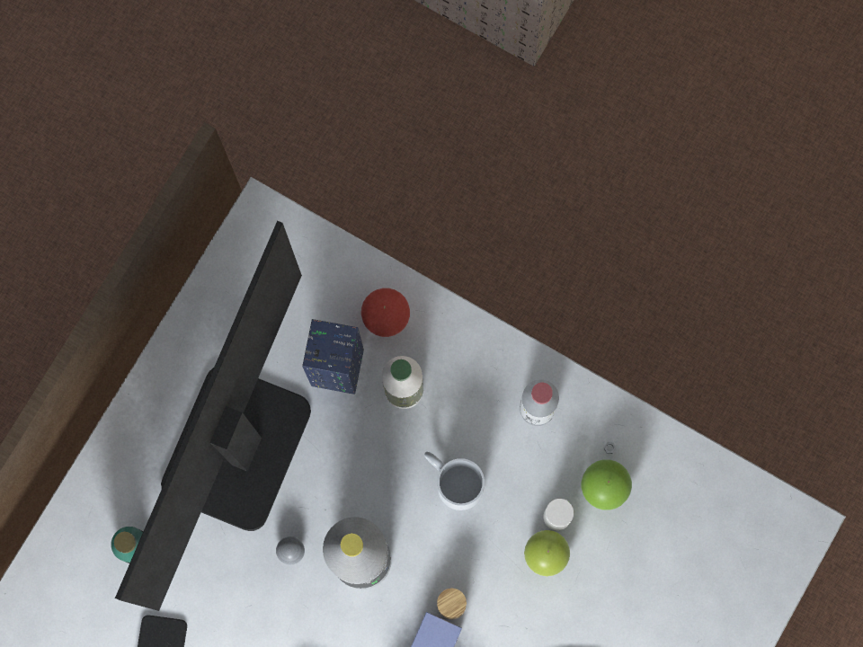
Query: Estimate the distance from the camera to the spot at pixel [415, 261].
A) 6.28 m B) 3.69 m
Result: B
Query: is the monitor at [223, 440] further away than 6 m from cam
A) Yes B) No
Result: B
Query: For this image, determine the depth of the mug at [458, 482].
A) 2.89 m B) 1.70 m C) 4.91 m D) 8.35 m
Result: A
